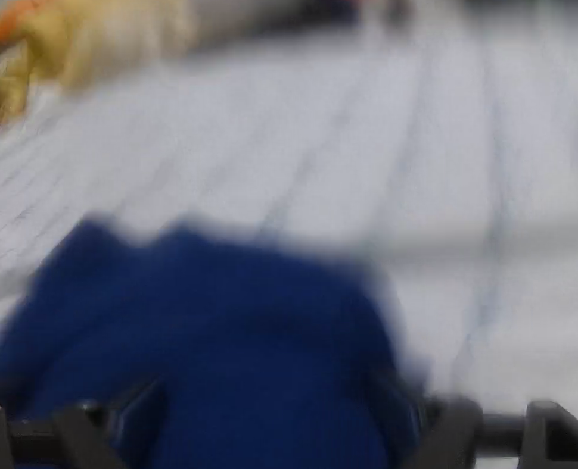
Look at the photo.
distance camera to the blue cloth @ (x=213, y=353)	149 mm
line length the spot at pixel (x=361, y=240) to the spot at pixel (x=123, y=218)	179 mm
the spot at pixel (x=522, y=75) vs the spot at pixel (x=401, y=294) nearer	the spot at pixel (x=401, y=294)
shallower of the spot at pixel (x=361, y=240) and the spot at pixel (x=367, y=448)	the spot at pixel (x=367, y=448)
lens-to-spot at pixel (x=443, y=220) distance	239 mm
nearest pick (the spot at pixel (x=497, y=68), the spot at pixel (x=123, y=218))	the spot at pixel (x=123, y=218)
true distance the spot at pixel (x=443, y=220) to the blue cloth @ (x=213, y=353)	152 mm
